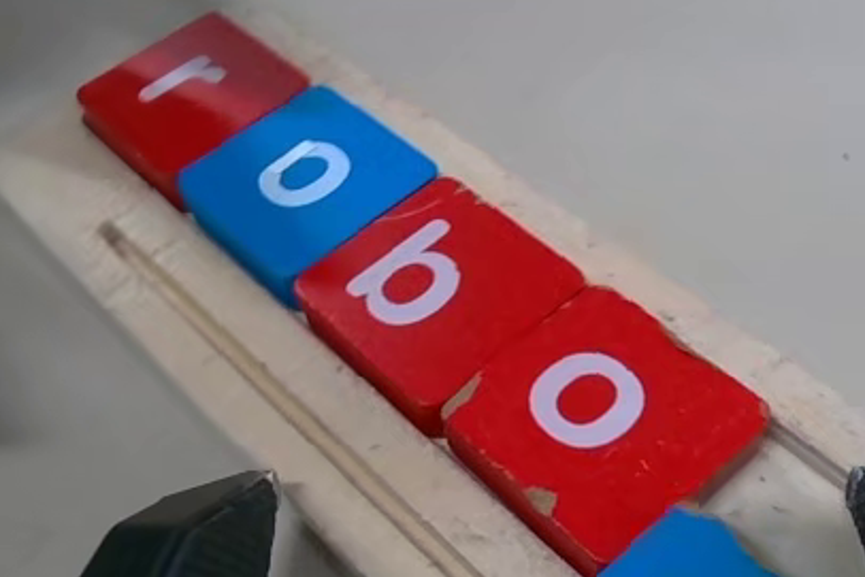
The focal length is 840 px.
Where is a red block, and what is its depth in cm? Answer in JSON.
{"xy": [595, 422], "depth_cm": 10.7}
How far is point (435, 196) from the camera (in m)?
0.13
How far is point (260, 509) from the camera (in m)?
0.09
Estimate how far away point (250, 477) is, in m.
0.09
